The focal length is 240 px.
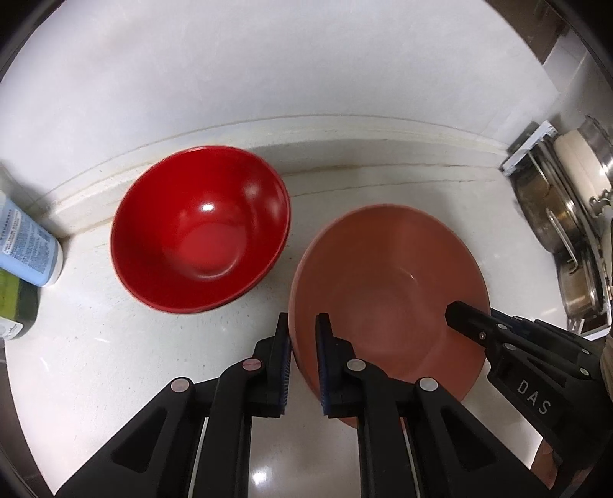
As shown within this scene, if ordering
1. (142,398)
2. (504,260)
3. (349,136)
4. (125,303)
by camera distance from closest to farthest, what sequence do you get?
(142,398) → (125,303) → (349,136) → (504,260)

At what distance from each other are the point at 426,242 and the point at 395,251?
22mm

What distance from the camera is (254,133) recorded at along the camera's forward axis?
7.00 inches

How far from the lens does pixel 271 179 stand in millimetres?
146

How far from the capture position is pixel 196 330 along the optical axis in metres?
0.16

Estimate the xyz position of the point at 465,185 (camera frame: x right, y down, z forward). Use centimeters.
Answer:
(24.0, -11.1, 27.7)

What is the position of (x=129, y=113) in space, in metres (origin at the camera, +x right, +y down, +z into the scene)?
(-0.130, -0.109, 0.113)

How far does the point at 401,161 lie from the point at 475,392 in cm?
27.8

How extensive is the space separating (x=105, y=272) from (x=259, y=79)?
8.40 inches

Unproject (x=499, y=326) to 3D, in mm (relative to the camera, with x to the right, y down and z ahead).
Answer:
(103, 35, 89)

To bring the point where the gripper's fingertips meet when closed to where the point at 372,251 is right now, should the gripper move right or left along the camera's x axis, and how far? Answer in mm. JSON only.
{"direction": "right", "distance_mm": 44}

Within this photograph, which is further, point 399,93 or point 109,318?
point 399,93

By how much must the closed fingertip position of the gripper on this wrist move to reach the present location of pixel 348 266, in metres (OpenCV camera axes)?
(0.028, -0.031, 0.012)

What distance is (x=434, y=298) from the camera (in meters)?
0.14

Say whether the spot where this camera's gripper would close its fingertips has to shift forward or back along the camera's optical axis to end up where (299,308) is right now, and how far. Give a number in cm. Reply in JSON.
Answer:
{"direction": "back", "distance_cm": 2.1}

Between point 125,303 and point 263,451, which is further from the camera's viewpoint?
point 125,303

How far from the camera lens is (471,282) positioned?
0.408ft

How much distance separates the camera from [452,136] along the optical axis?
0.24 m

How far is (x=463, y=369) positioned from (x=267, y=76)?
0.778 ft

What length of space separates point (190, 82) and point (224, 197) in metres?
0.10

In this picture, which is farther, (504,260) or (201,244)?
(504,260)

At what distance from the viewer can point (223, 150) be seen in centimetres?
14.9

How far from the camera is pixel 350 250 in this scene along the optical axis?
139 mm

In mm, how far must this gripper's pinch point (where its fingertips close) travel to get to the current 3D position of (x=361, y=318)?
39

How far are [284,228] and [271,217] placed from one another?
0.97 inches

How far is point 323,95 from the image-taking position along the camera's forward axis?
0.536ft

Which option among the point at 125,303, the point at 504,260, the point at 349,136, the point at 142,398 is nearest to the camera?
the point at 142,398
